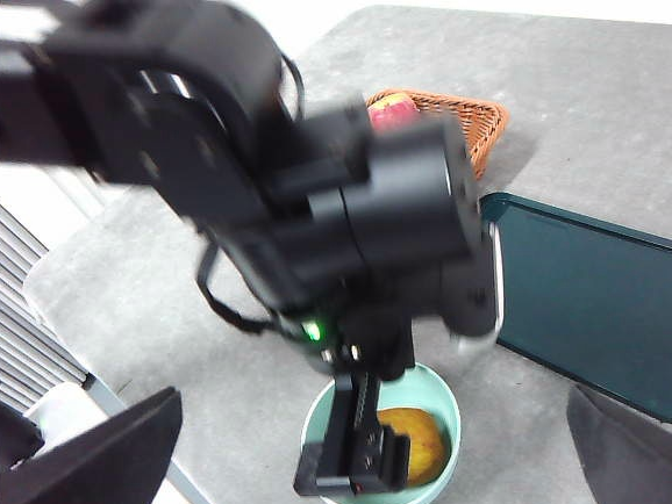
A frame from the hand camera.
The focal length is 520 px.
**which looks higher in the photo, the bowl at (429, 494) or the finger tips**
the finger tips

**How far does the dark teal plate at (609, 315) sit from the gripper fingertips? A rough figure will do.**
38 cm

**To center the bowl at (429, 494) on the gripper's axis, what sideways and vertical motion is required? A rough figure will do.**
4 cm right, 19 cm down

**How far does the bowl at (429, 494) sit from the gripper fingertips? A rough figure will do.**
26 cm

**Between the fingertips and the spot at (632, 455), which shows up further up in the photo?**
the fingertips

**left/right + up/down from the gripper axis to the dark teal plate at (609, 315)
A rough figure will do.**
20 cm right, 12 cm down

